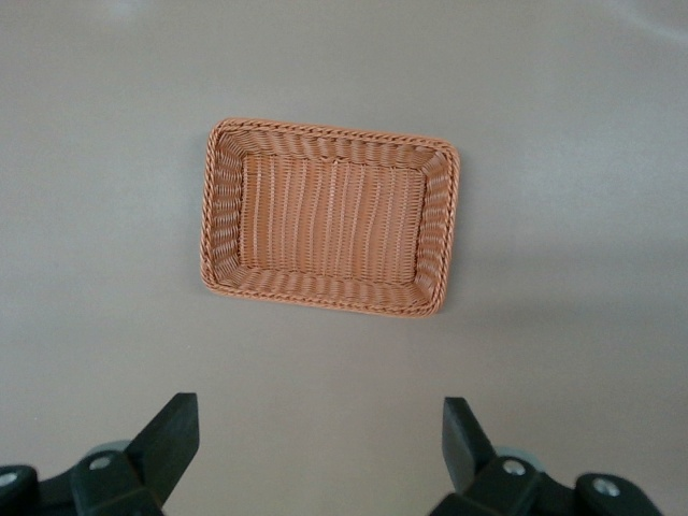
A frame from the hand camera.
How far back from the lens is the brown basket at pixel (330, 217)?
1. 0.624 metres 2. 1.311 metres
1. 0.624 metres
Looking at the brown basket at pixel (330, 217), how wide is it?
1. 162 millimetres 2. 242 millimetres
2. 242 millimetres
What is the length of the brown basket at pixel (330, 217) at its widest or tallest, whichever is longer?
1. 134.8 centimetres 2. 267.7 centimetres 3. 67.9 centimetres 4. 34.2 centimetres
4. 34.2 centimetres
